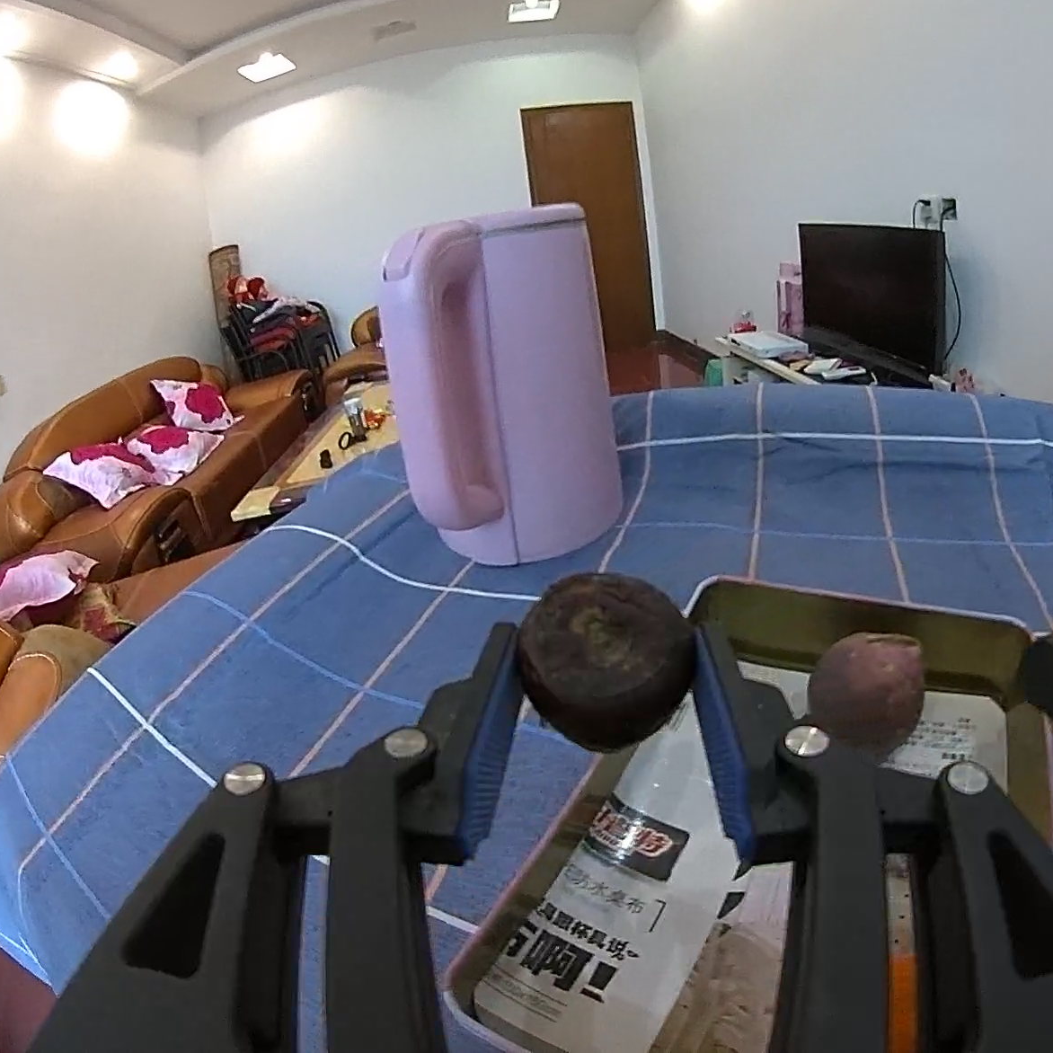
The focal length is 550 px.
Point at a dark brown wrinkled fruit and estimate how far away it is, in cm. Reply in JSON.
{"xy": [606, 660], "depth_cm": 10.3}
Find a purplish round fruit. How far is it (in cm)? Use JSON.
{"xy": [867, 699], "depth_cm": 16.4}
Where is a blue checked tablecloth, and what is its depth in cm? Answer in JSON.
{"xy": [892, 497], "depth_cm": 34.3}
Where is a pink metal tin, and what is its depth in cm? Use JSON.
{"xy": [856, 605], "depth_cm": 20.6}
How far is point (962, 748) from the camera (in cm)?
17.3
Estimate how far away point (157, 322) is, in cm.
253.6
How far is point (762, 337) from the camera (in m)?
2.150
